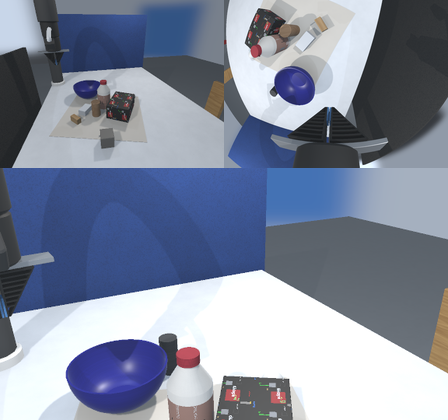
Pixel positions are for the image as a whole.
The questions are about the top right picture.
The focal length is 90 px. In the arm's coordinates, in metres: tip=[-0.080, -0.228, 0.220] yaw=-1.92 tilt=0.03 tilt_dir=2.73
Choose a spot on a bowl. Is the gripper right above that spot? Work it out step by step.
Bowl: pixel (294, 85)
Where the gripper would land: (333, 60)
Offset right in the image ≈ -0.162 m
Offset up in the image ≈ -0.101 m
Image right, in the arm's axes = (cos(yaw), sin(yaw)) = (cos(-1.92), sin(-1.92)) = (-0.342, -0.940)
Image up, in the arm's axes = (-sin(yaw), cos(yaw)) = (0.940, -0.342)
Move = offset right × image right + offset up × image up = -0.162 × (-0.342, -0.940) + (-0.101) × (0.940, -0.342) = (-0.040, 0.187) m
New position = tip + move = (-0.080, -0.228) + (-0.040, 0.187) = (-0.120, -0.041) m
Distance to move = √((-0.040)² + 0.187²) = 0.191 m
Lined up (within 0.02 m)? 0.191 ≥ 0.02, so no
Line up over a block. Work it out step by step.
Block: pixel (305, 41)
Where the gripper would land: (333, 60)
Offset right in the image ≈ -0.086 m
Offset up in the image ≈ 0.075 m
Image right, in the arm's axes = (cos(yaw), sin(yaw)) = (cos(-1.92), sin(-1.92)) = (-0.342, -0.940)
Image up, in the arm's axes = (-sin(yaw), cos(yaw)) = (0.940, -0.342)
Move = offset right × image right + offset up × image up = -0.086 × (-0.342, -0.940) + 0.075 × (0.940, -0.342) = (0.100, 0.055) m
New position = tip + move = (-0.080, -0.228) + (0.100, 0.055) = (0.020, -0.173) m
Distance to move = √(0.100² + 0.055²) = 0.114 m
Lined up before moving (within 0.02 m)? 0.114 ≥ 0.02, so no
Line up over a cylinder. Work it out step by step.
Cylinder: pixel (289, 30)
Where the gripper would land: (333, 60)
Offset right in the image ≈ -0.116 m
Offset up in the image ≈ 0.113 m
Image right, in the arm's axes = (cos(yaw), sin(yaw)) = (cos(-1.92), sin(-1.92)) = (-0.342, -0.940)
Image up, in the arm's axes = (-sin(yaw), cos(yaw)) = (0.940, -0.342)
Move = offset right × image right + offset up × image up = -0.116 × (-0.342, -0.940) + 0.113 × (0.940, -0.342) = (0.146, 0.070) m
New position = tip + move = (-0.080, -0.228) + (0.146, 0.070) = (0.066, -0.158) m
Distance to move = √(0.146² + 0.070²) = 0.162 m
Lined up before moving (within 0.02 m)? 0.162 ≥ 0.02, so no
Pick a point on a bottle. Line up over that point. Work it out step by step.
Bottle: pixel (270, 45)
Where the gripper would land: (333, 60)
Offset right in the image ≈ -0.155 m
Offset up in the image ≈ 0.083 m
Image right, in the arm's axes = (cos(yaw), sin(yaw)) = (cos(-1.92), sin(-1.92)) = (-0.342, -0.940)
Image up, in the arm's axes = (-sin(yaw), cos(yaw)) = (0.940, -0.342)
Move = offset right × image right + offset up × image up = -0.155 × (-0.342, -0.940) + 0.083 × (0.940, -0.342) = (0.131, 0.117) m
New position = tip + move = (-0.080, -0.228) + (0.131, 0.117) = (0.051, -0.111) m
Distance to move = √(0.131² + 0.117²) = 0.176 m
Lined up before moving (within 0.02 m)? 0.176 ≥ 0.02, so no
